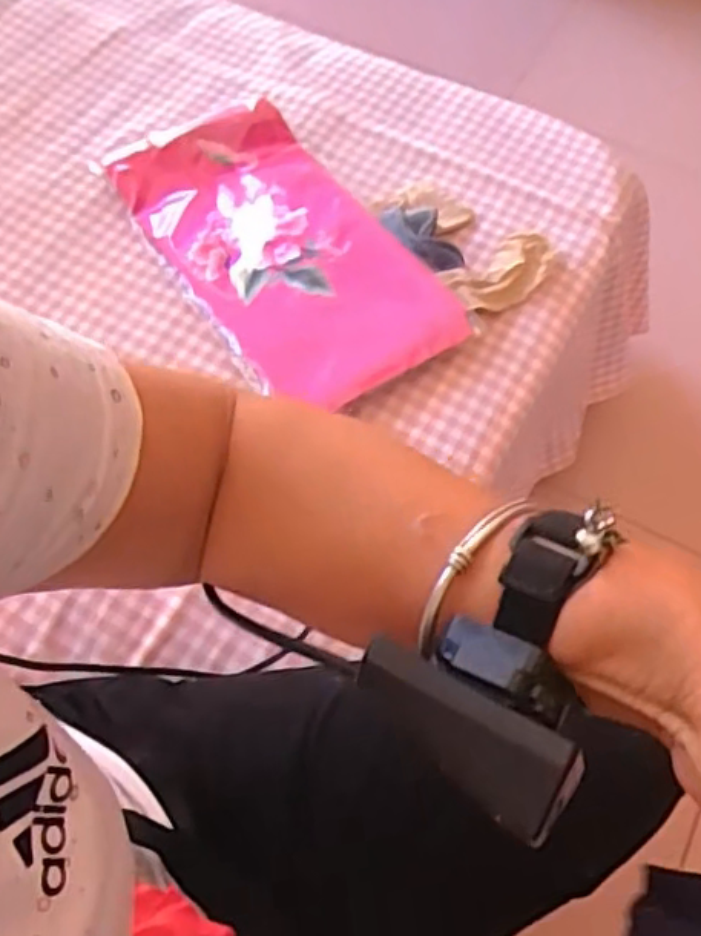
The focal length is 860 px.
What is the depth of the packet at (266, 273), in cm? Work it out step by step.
Opposite edges: (184, 125), (392, 379)
True size ≈ 29.2 cm
Size in the image = √((392 − 184)² + (379 − 125)²) = 328 px
Depth = focal length × true size / size in the image = 860 × 29.2 / 328 = 76.6 cm
